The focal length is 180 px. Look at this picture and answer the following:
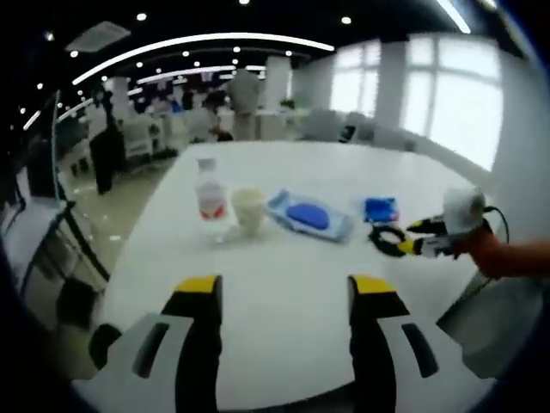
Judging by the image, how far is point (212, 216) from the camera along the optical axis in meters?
0.312

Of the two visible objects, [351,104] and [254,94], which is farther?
[351,104]

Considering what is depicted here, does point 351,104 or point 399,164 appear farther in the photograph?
point 351,104

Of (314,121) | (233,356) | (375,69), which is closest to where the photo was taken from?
(233,356)

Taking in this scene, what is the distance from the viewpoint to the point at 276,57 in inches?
172.56

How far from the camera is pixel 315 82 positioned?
14.861 ft

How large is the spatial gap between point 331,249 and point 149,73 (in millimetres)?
6409

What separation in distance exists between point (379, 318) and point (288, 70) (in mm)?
6177

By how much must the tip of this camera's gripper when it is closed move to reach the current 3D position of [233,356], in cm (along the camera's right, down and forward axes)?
(-6.0, 15.0, 4.4)

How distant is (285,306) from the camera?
24.6 centimetres

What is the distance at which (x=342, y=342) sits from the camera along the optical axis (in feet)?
0.626

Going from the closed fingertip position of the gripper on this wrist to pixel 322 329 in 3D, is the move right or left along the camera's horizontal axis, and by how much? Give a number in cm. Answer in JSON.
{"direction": "right", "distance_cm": 6.2}

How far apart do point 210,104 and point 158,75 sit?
3.826 m

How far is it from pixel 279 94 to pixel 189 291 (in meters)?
6.012

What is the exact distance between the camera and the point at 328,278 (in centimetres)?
29.7

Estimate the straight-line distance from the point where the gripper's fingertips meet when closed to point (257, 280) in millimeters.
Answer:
184

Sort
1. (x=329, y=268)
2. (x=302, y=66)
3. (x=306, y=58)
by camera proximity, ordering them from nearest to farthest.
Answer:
(x=329, y=268)
(x=306, y=58)
(x=302, y=66)

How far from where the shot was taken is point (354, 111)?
2.718 metres

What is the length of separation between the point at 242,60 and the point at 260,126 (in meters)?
3.473

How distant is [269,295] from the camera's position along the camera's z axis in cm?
26.1

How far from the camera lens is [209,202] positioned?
0.298 metres

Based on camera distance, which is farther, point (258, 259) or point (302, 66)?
point (302, 66)

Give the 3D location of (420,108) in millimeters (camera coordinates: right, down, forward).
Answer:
(2111, -1421, 1890)

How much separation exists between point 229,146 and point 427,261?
3.360ft

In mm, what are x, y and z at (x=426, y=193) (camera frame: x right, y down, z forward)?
(687, -45, 663)

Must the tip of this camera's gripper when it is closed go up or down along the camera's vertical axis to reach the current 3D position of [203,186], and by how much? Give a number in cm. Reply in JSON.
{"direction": "up", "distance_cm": 7.8}

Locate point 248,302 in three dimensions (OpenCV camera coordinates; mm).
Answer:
(-50, 152, 247)
